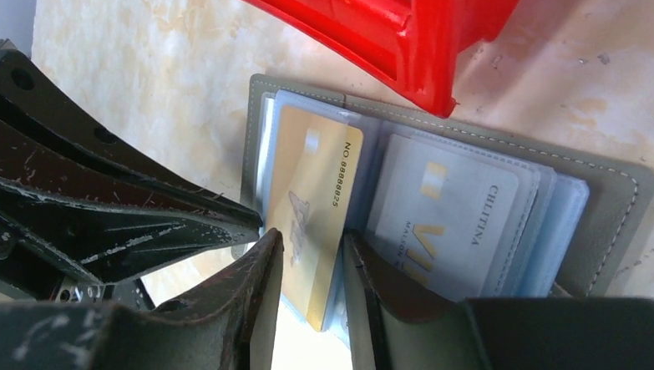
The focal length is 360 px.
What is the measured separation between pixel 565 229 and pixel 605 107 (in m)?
0.04

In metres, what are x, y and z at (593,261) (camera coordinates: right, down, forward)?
(0.077, 0.022, 0.104)

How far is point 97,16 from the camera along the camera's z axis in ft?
1.06

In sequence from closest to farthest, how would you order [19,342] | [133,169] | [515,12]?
[19,342], [515,12], [133,169]

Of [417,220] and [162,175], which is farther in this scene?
[162,175]

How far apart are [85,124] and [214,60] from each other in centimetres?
9.1

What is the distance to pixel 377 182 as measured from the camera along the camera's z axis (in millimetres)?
136

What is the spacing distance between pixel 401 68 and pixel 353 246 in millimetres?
57

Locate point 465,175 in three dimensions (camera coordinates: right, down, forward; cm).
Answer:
(4.2, -0.3, 11.1)

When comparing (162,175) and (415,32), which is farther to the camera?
(162,175)

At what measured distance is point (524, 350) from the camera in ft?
0.10

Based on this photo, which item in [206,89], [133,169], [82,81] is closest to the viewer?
[133,169]

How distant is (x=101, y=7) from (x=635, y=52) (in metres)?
0.38

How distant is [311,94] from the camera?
167 millimetres

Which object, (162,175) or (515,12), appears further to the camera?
(162,175)

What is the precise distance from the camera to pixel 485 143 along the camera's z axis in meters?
0.12

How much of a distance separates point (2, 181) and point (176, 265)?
0.508ft

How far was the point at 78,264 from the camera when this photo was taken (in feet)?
0.51

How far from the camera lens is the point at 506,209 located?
10.4cm

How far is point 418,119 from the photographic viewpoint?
0.14m

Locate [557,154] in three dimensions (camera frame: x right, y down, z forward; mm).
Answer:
(69, -9, 108)

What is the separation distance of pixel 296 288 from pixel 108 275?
9.4 cm

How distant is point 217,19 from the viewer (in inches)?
8.27
